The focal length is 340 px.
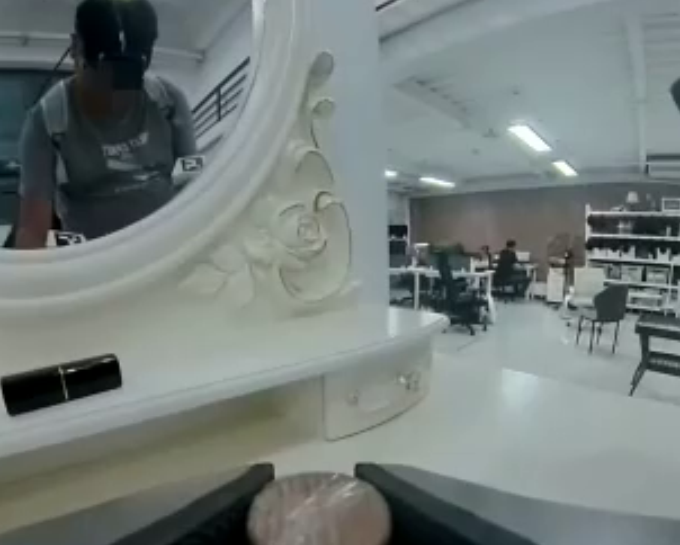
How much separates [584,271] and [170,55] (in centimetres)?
586.8

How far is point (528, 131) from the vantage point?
3589 mm

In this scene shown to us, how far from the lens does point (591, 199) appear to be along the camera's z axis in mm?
4623

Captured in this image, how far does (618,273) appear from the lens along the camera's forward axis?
4493 mm

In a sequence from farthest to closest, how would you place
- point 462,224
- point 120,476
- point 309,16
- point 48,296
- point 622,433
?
point 462,224
point 309,16
point 622,433
point 48,296
point 120,476

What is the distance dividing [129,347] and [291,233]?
7.74 inches

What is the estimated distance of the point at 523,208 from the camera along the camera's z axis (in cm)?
504.4

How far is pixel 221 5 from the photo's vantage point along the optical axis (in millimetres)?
330

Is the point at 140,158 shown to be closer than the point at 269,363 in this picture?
No

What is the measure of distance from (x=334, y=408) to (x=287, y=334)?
8.5 cm

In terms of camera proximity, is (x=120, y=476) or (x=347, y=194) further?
(x=347, y=194)

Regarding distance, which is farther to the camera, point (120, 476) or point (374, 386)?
point (374, 386)

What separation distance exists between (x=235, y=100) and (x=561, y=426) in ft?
1.534

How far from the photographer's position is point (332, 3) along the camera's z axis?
426 mm

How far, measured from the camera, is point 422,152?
4.394 m

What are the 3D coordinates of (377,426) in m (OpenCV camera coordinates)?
(0.035, 0.140, 0.290)

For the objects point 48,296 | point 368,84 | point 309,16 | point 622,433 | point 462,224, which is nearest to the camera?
point 48,296

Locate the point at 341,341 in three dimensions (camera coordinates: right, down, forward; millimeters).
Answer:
(1, 58, 282)

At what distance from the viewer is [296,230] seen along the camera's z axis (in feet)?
1.196

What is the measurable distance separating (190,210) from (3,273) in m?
0.161

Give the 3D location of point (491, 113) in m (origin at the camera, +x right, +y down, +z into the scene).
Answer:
(1.774, -1.868, 3.682)

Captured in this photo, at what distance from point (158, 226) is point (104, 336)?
0.344 ft

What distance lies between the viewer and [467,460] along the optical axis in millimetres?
235
